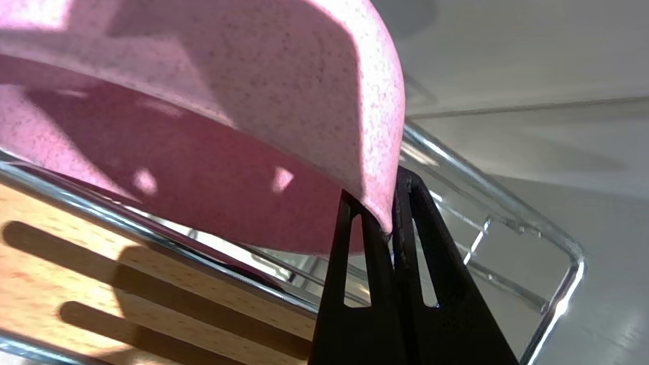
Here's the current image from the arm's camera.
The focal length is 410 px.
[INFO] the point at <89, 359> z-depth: 133 mm
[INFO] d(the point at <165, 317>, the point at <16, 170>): 60 mm
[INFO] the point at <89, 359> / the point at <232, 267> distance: 53 mm
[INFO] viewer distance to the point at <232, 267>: 136 mm
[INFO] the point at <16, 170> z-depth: 118 mm
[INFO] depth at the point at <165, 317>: 135 mm
